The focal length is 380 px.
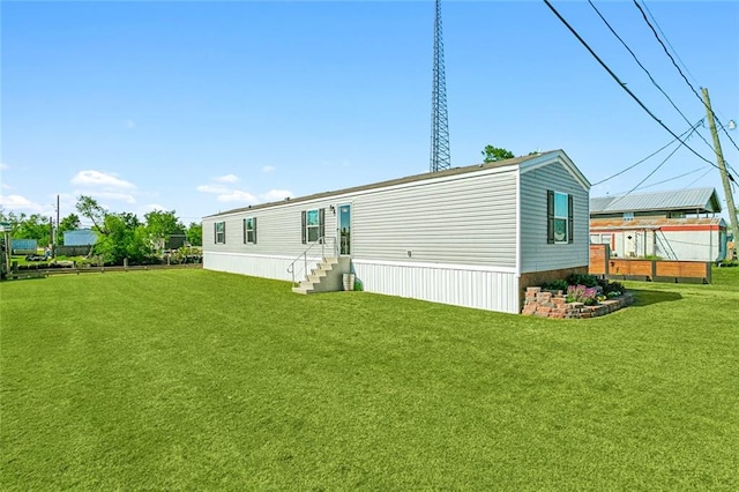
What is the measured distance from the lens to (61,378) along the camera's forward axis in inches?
199

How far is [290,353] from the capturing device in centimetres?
610

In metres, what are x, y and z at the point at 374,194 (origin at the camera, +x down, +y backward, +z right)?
(-1.79, -13.34, 0.18)

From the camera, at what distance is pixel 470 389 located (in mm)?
4559

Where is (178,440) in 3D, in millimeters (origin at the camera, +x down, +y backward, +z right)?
(1747, -3443, -1716)

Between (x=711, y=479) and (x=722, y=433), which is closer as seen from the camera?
(x=711, y=479)

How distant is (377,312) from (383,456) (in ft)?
20.9

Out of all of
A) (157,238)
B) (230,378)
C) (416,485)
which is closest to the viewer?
(416,485)

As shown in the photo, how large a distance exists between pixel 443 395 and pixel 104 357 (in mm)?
5221

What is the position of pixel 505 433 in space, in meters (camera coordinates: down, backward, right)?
(1.71, -3.50, 1.24)

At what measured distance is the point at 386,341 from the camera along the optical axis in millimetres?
6828

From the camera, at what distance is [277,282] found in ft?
55.1

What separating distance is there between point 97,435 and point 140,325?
5.40 metres

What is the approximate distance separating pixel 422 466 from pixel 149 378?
3.89m

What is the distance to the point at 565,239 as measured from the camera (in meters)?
11.1

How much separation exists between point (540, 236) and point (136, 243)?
2973 cm

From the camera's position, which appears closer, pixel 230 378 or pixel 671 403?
pixel 671 403

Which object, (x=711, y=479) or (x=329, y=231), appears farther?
(x=329, y=231)

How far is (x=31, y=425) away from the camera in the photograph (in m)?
3.75

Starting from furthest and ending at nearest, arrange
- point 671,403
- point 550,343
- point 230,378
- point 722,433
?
1. point 550,343
2. point 230,378
3. point 671,403
4. point 722,433

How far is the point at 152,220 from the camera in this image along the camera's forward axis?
5334cm

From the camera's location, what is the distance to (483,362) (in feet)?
18.3

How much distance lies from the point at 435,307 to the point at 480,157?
23564mm
